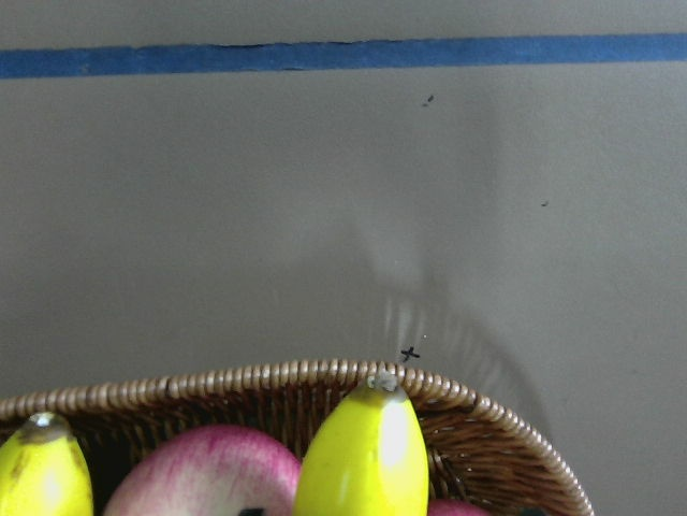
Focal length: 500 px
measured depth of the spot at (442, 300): 214 millimeters
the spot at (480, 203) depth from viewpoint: 205 millimeters
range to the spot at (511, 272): 213 millimeters
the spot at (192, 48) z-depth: 185 millimeters
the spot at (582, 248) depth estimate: 212 millimeters
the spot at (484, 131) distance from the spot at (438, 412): 112 millimeters
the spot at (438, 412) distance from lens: 194 millimeters
